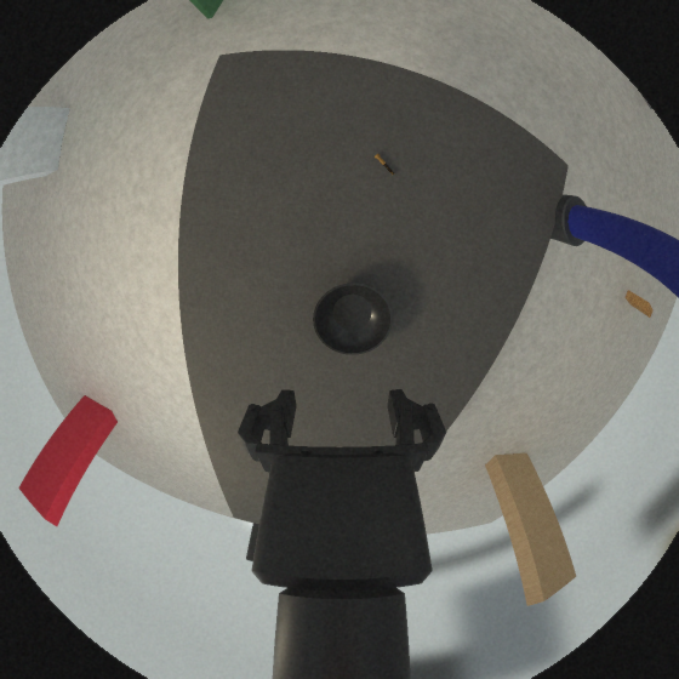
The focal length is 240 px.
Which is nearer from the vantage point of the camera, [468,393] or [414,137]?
[414,137]

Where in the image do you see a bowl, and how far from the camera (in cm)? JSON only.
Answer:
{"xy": [353, 319], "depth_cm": 35.3}

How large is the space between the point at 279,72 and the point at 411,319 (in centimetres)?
41.7

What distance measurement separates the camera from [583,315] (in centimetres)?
110.1

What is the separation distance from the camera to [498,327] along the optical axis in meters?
0.358

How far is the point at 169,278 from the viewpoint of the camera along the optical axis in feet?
3.476

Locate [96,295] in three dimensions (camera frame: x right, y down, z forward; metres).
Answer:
(-1.738, -0.316, 1.085)

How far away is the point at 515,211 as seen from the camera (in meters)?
0.258

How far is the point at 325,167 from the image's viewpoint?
0.820 feet

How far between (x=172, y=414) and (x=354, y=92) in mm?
2221

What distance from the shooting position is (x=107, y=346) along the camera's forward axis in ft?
4.275

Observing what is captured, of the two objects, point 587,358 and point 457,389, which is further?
point 587,358

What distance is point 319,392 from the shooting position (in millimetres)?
431

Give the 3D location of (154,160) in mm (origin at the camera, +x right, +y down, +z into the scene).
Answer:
(-935, -904, 726)

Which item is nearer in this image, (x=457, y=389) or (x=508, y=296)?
(x=508, y=296)

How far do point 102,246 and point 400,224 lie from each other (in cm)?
175.9

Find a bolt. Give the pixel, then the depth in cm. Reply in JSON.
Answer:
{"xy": [383, 163], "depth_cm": 24.0}

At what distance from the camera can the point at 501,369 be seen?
1.327 metres

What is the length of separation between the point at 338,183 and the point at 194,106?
1.186 meters
